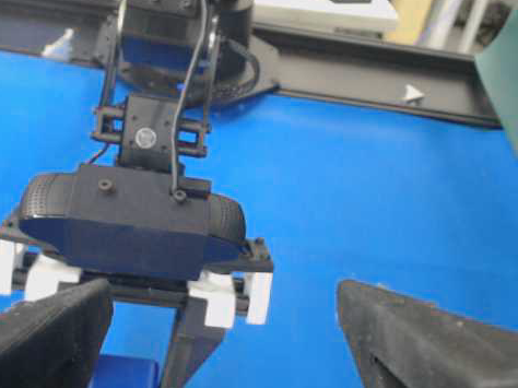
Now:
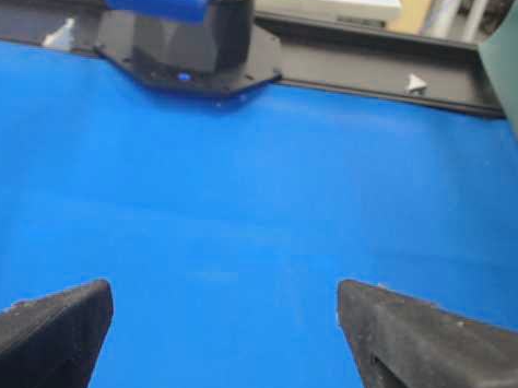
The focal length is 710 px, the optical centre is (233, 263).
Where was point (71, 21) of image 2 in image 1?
[70, 31]
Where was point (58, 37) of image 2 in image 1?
[57, 47]
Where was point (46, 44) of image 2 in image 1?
[45, 54]
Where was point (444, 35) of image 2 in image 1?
[440, 47]
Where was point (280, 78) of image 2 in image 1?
[278, 88]
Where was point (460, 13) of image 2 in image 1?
[456, 25]
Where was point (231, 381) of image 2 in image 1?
out of view
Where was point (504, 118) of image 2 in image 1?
[500, 128]
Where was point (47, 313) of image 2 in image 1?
on the gripper
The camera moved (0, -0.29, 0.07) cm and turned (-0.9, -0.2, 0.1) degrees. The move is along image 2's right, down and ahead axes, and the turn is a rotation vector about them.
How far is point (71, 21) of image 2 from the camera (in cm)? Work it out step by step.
In image 1: (70, 31)
Lens distortion: small
Without the rotation = (70, 31) rotated by (0.9, 0.2, -0.1) degrees = (71, 19)
Parallax in y = 19 - 21 = -2 px, too small to triangulate
Estimated depth: about 76.1 cm
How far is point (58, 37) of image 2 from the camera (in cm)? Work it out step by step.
In image 1: (57, 47)
Lens distortion: small
Without the rotation = (57, 47) rotated by (0.9, 0.2, -0.1) degrees = (58, 35)
Parallax in y = 35 - 37 = -2 px, too small to triangulate
Estimated depth: about 74.2 cm
